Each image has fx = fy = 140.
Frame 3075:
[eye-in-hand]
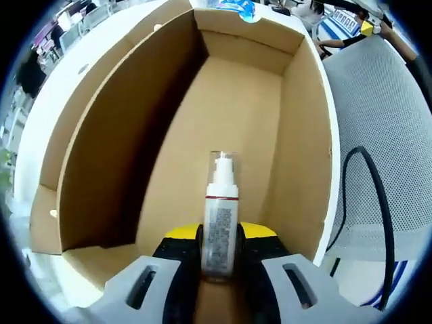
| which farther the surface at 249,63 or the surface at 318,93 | the surface at 249,63 |
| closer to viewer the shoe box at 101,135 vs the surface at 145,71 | the shoe box at 101,135 |
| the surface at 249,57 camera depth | 169 millimeters |
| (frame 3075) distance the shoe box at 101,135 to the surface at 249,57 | 211 millimeters |
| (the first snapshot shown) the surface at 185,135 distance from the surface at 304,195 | 127 millimeters |
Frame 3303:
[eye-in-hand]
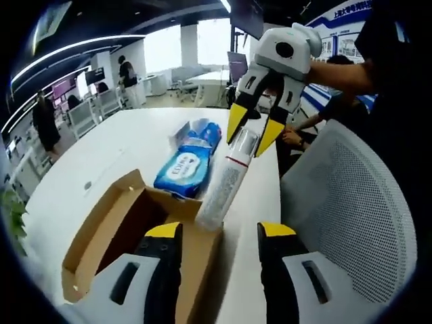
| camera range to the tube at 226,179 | 144 millimeters |
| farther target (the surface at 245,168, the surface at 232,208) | the surface at 232,208 |
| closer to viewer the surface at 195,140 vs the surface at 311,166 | the surface at 311,166 |
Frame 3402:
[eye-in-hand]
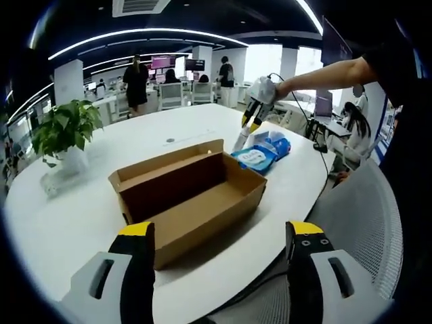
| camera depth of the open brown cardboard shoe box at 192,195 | 369 millimeters |
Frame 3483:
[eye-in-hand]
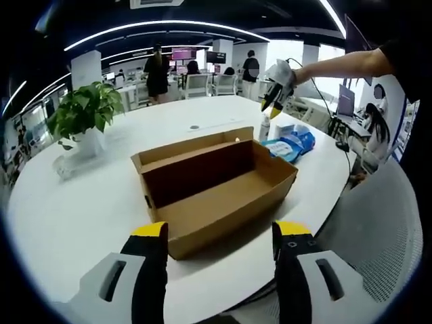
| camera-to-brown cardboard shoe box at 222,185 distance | 354 millimeters |
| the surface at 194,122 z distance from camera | 685 millimeters |
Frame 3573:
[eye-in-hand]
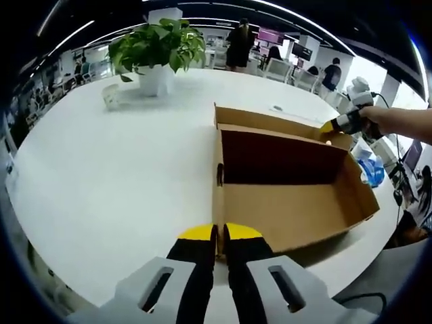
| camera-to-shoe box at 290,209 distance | 195 millimeters |
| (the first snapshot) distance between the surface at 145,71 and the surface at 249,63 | 158 millimeters |
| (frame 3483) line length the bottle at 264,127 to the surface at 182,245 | 441 millimeters |
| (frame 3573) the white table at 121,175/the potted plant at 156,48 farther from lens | the potted plant |
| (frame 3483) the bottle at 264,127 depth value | 473 millimeters |
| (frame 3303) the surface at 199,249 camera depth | 236 millimeters |
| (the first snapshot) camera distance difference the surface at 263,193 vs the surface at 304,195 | 65 millimeters |
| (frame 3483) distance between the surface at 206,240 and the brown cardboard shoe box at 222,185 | 167 millimeters |
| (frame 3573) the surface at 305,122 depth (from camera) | 460 millimeters |
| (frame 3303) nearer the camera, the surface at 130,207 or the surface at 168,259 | the surface at 168,259 |
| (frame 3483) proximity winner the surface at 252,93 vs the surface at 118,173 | the surface at 118,173 |
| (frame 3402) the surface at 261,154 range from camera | 496 millimeters |
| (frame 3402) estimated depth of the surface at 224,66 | 3129 millimeters |
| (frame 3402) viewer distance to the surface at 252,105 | 432 millimeters |
